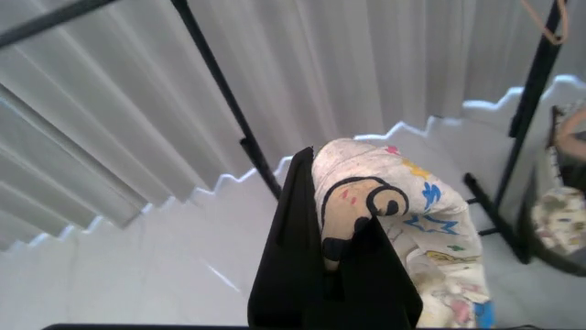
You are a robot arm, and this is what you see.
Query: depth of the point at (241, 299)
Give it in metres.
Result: 1.28 meters
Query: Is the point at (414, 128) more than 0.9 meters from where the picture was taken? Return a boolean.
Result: True
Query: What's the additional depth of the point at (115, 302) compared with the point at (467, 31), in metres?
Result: 0.27 meters
